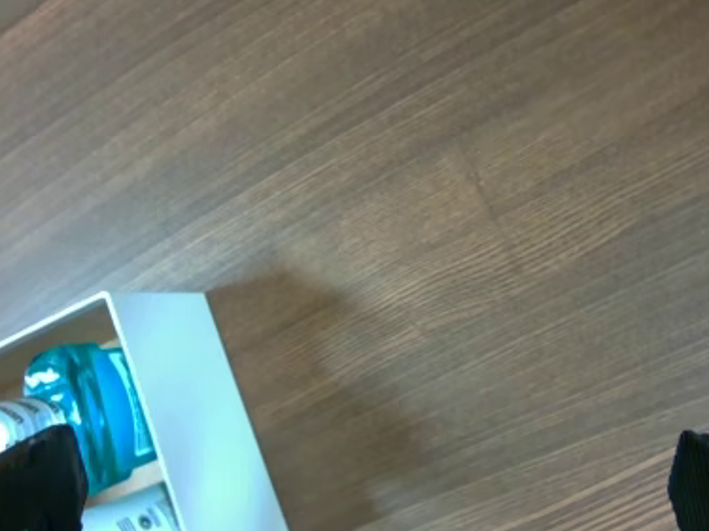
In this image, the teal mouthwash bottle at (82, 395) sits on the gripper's left.
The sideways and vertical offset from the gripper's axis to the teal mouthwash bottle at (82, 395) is 15.4 cm to the left and 12.7 cm down.
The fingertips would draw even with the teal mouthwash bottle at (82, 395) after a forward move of 16.7 cm.
